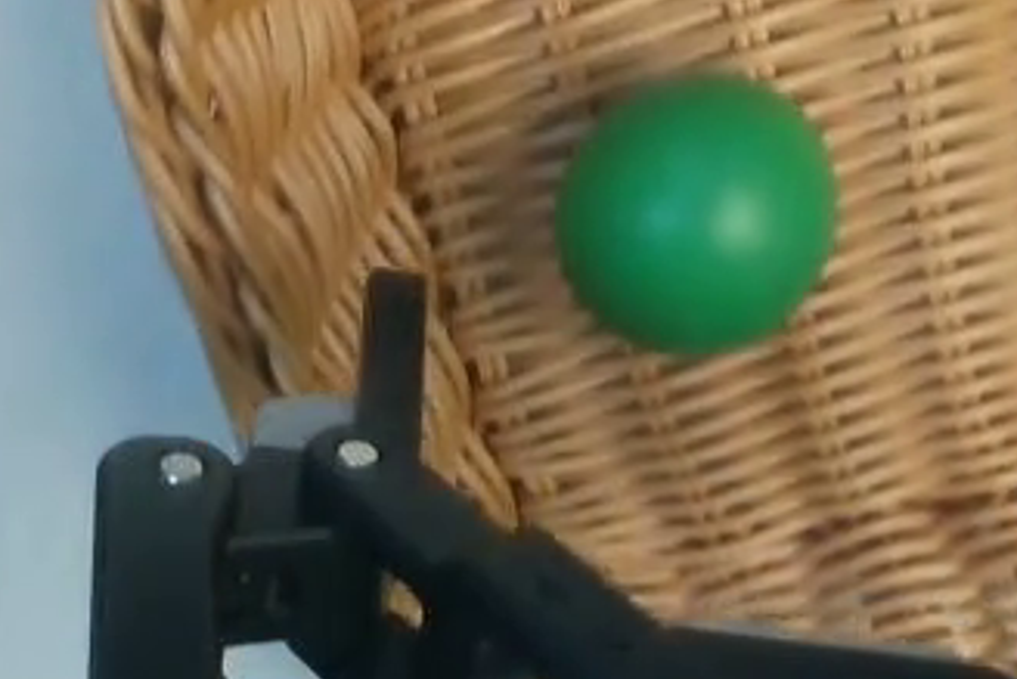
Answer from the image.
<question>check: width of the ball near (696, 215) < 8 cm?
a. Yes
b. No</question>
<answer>a</answer>
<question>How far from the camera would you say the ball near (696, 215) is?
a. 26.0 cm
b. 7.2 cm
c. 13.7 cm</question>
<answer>a</answer>
